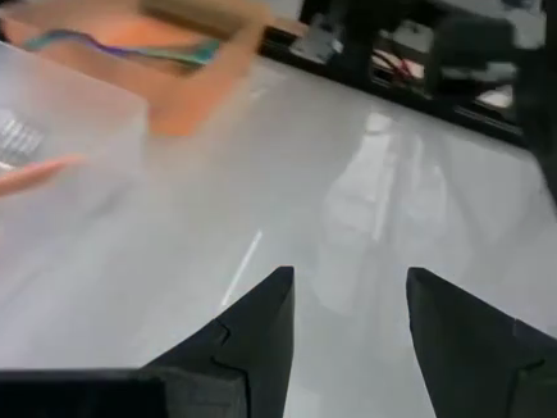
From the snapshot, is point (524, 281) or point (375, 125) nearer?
point (524, 281)

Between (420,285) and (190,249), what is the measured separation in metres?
0.26

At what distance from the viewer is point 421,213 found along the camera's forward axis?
1.378ft

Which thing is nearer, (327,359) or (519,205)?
(327,359)

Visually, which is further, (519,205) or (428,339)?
(519,205)

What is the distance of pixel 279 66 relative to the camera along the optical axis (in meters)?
0.59

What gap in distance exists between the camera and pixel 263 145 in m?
0.45

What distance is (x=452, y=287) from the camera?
0.09m

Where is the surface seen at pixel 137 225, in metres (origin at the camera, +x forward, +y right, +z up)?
(0.334, -0.109, -0.013)

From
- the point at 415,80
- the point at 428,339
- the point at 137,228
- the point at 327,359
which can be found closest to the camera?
the point at 428,339

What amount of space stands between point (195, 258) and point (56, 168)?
134mm

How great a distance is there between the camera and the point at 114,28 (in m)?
0.55

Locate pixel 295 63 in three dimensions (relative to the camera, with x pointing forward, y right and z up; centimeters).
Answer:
(59.3, 2.5, 20.7)

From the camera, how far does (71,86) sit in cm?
36.7

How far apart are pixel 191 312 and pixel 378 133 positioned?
0.33 metres

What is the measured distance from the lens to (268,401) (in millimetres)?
72

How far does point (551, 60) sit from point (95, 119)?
357 millimetres

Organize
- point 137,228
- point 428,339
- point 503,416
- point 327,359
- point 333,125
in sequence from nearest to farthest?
point 503,416 < point 428,339 < point 327,359 < point 137,228 < point 333,125

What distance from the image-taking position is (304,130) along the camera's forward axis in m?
0.48

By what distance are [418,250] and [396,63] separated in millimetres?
358

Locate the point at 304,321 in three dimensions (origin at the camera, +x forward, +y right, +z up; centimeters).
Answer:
(29.9, 1.9, -8.1)

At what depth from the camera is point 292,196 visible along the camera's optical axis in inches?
15.62

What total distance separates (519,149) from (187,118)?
0.46 meters
